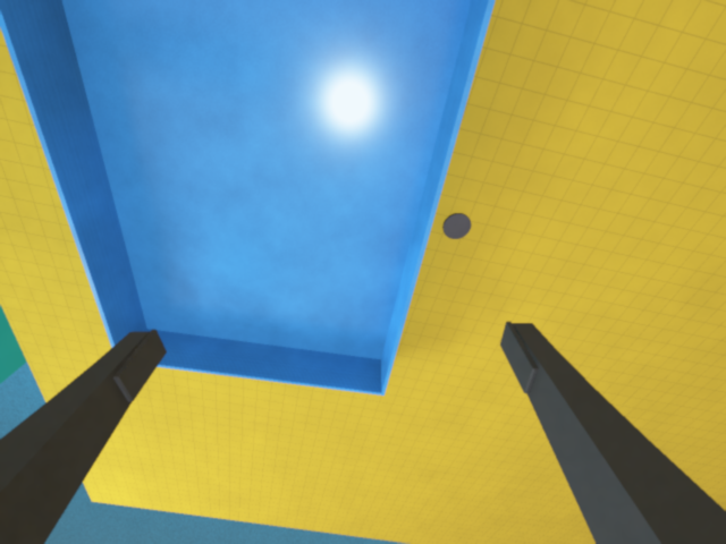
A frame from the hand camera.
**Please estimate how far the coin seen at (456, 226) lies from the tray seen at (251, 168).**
0.148 m

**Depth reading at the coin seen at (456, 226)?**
0.237 m

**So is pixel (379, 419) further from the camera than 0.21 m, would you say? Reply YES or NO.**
YES

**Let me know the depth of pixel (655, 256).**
0.247 m

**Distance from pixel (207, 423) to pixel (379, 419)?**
0.197 m

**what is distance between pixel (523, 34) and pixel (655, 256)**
0.190 m

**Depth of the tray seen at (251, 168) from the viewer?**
0.219 m

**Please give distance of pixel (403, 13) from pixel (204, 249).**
0.203 m

